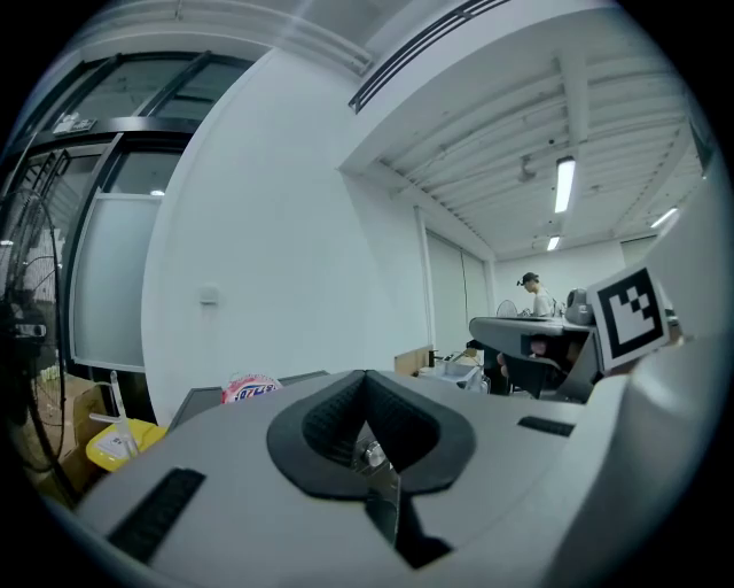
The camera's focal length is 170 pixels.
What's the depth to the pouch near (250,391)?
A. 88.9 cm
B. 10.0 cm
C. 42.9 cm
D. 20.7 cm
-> C
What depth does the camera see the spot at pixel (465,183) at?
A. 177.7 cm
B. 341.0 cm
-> A
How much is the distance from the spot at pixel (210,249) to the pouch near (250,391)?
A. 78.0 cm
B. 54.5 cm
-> A
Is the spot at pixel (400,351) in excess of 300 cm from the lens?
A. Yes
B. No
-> B
